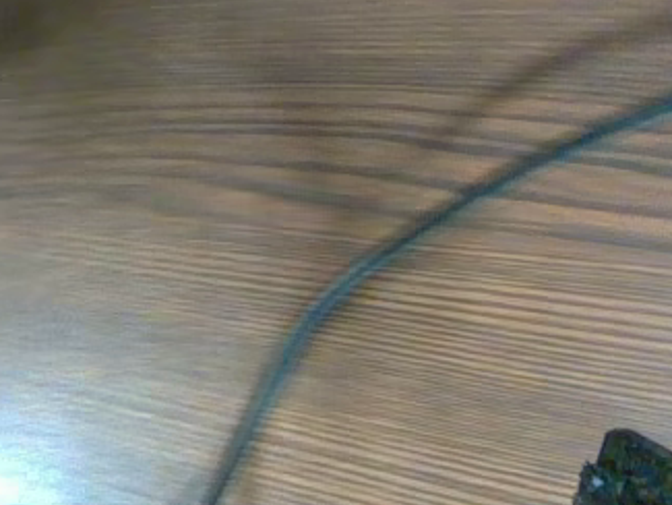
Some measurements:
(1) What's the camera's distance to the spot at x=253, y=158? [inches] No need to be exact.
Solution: 8 in.
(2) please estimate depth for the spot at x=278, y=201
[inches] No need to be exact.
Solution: 8 in.
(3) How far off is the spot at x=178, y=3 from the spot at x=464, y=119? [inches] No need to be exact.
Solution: 4 in.
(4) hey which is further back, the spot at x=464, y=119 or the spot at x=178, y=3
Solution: The spot at x=178, y=3.
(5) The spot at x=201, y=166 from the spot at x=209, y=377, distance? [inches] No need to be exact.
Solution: 3 in.
